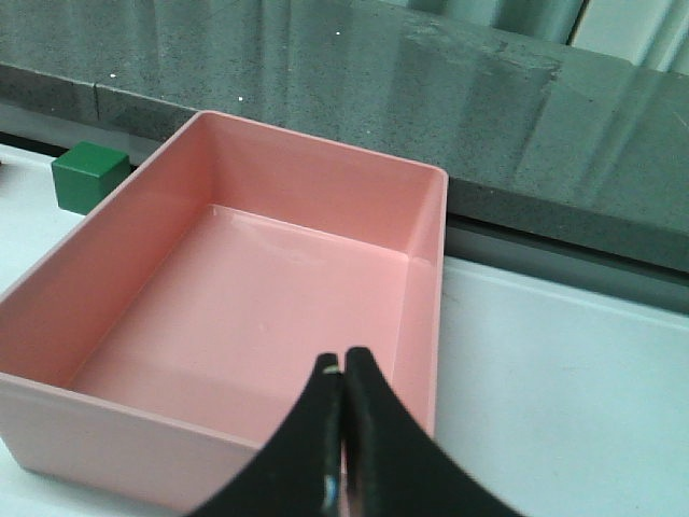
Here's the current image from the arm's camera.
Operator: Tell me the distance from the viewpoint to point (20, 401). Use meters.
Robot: 0.262 m
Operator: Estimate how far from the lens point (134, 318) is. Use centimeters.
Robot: 41.7 cm
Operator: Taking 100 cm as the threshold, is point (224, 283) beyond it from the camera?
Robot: nope
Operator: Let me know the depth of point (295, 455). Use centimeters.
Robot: 7.4 cm
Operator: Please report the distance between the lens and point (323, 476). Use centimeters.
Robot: 6.9 cm
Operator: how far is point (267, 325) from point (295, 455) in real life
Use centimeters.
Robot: 36.8 cm
